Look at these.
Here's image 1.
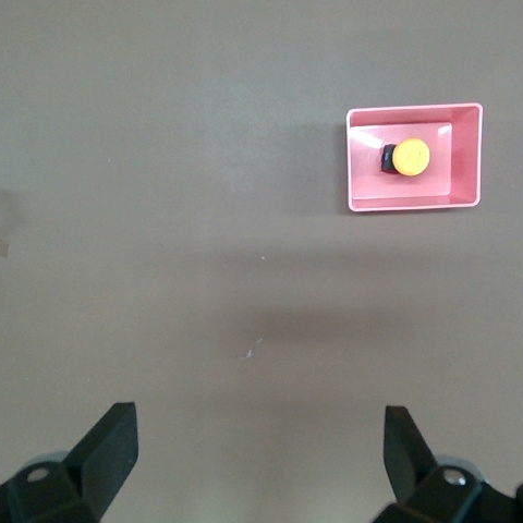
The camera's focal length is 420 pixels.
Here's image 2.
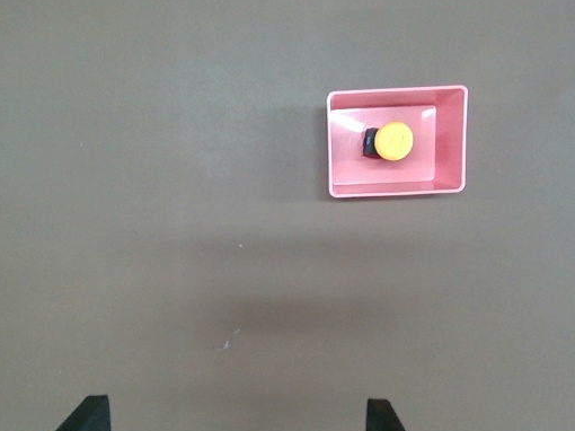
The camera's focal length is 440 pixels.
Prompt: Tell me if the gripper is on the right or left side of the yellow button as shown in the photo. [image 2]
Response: Left.

